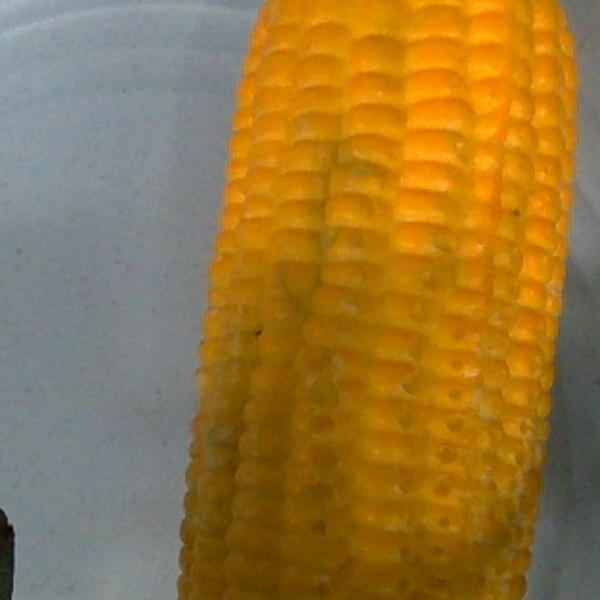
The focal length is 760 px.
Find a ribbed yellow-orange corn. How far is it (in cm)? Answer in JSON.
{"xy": [379, 367], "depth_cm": 9.1}
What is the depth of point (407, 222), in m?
0.093
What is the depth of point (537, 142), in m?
0.098
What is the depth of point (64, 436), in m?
0.142
